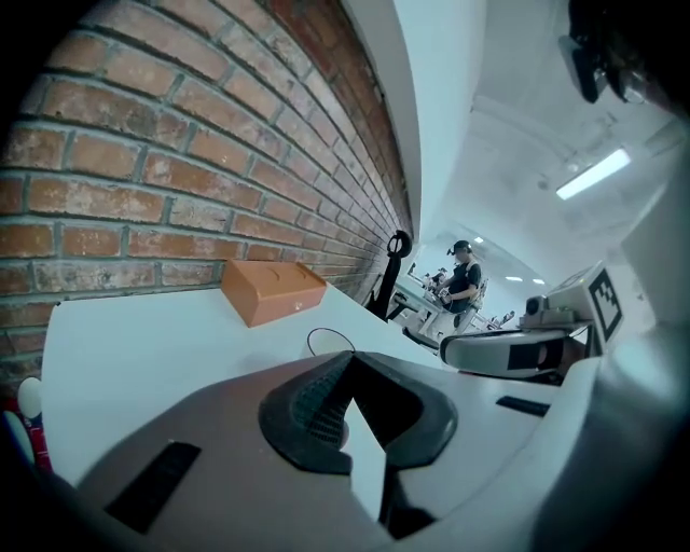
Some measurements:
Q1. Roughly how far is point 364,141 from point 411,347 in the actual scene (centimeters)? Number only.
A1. 73.6

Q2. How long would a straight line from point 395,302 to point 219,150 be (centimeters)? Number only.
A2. 148.9

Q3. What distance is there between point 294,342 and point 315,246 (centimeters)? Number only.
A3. 35.8

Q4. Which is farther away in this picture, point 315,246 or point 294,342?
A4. point 315,246

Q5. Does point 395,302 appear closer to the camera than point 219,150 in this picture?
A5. Nope

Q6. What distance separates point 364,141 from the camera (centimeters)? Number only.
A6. 46.3

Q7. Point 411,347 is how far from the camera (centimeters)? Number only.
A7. 52.7

